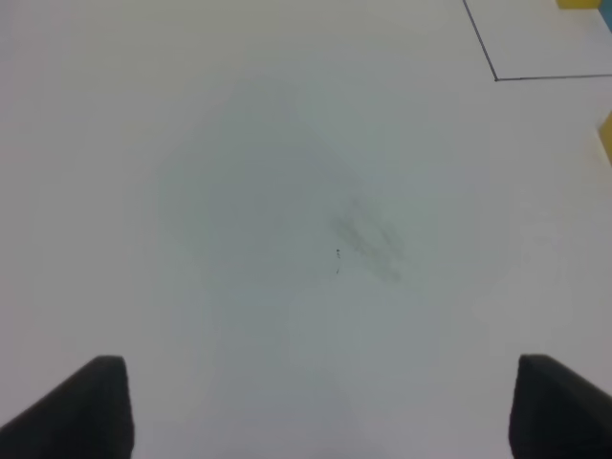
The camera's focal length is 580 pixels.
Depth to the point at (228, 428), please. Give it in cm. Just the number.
34.7
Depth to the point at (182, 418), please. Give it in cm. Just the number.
35.0
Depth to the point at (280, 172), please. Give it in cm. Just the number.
45.7
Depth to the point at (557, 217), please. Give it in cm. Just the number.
44.2
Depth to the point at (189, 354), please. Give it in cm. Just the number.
37.2
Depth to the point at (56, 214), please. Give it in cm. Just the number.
42.7
